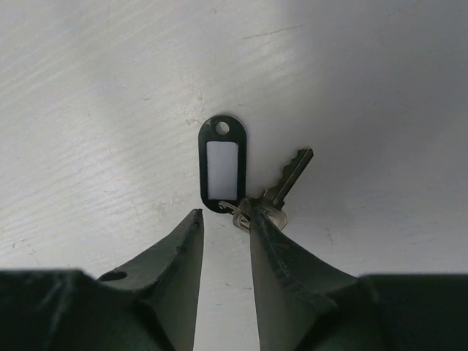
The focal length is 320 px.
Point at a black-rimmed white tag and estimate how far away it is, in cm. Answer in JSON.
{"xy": [222, 137], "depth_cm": 14.6}
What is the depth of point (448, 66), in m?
0.116
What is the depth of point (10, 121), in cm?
17.4
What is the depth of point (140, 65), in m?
0.144
